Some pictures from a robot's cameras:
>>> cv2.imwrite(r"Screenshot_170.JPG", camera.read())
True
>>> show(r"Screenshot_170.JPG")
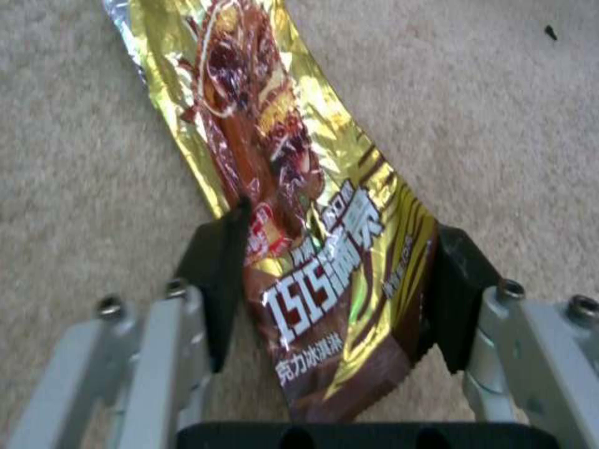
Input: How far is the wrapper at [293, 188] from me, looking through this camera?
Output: Roughly 5.1 in
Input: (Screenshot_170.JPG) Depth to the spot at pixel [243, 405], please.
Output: Roughly 4.4 in
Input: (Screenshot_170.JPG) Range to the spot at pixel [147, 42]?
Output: Roughly 4.9 in
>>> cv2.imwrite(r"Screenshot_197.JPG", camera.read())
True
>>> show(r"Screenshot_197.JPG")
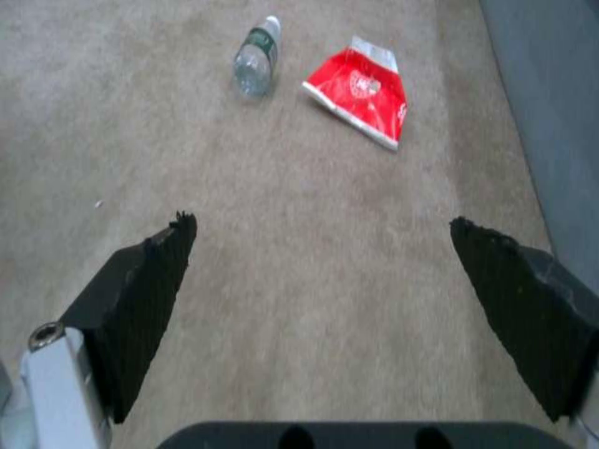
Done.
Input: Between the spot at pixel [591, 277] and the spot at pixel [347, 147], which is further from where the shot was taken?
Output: The spot at pixel [347, 147]
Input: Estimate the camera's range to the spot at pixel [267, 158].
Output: Roughly 16.7 in
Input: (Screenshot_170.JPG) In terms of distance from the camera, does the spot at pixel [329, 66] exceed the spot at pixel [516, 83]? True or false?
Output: False
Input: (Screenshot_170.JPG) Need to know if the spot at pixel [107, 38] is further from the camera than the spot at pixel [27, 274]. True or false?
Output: True
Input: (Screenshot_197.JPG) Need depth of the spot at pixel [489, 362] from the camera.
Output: Roughly 12.1 in
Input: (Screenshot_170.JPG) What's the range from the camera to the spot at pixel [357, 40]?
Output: Roughly 7.0 in
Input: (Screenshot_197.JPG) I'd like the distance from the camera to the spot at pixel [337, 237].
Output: Roughly 14.4 in
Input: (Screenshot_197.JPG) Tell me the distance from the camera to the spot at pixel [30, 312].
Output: Roughly 11.2 in
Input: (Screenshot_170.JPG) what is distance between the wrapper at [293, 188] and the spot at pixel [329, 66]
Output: Roughly 2.8 in
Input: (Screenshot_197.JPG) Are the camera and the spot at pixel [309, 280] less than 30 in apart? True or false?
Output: True
